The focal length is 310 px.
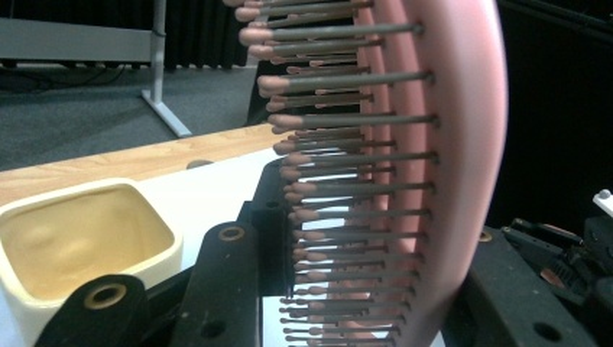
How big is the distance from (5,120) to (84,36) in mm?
476

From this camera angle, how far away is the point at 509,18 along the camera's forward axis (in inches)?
32.87

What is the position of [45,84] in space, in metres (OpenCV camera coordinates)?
(-1.332, -0.457, 1.589)

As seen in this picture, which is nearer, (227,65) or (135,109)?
(135,109)

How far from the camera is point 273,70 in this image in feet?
4.471

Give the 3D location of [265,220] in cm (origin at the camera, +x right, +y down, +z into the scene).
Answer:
(-1.0, 1.2, 7.8)

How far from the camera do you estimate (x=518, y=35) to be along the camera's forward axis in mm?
837

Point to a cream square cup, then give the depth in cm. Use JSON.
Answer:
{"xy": [78, 239], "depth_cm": 22.0}

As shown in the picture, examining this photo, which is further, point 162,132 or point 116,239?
point 162,132

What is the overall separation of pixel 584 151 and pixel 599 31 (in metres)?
0.295

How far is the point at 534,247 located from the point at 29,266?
389 millimetres

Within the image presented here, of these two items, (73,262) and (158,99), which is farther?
(158,99)

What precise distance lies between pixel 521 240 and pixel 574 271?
0.042 metres

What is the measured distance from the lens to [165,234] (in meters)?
0.203

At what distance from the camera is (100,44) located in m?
1.415

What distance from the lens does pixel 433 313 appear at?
0.225 ft

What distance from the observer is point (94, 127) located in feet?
4.697

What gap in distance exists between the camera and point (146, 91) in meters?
1.765
